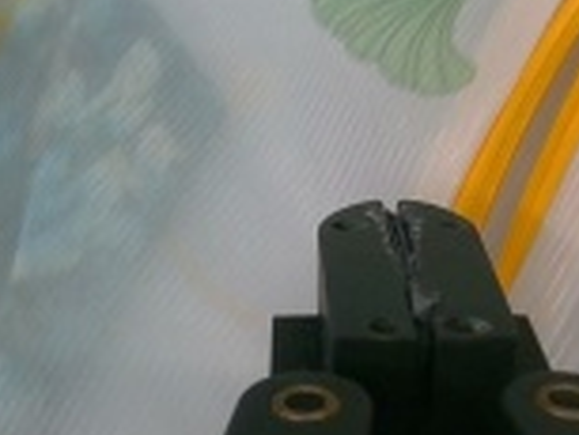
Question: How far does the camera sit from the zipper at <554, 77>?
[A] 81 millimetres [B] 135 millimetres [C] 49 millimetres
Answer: B

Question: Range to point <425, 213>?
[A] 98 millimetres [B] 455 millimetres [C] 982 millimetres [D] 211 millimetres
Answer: A

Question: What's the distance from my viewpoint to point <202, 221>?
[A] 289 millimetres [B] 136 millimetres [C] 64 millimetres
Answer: B

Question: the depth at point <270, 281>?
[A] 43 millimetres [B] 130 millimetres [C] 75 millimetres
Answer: B

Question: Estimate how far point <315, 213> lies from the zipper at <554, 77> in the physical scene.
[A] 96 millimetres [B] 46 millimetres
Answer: B

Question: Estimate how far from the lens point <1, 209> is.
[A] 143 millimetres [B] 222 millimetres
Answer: A

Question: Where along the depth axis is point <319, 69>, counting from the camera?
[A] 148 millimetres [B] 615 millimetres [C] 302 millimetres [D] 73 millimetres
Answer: A

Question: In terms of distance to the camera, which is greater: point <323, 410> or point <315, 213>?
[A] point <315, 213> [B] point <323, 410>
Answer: A

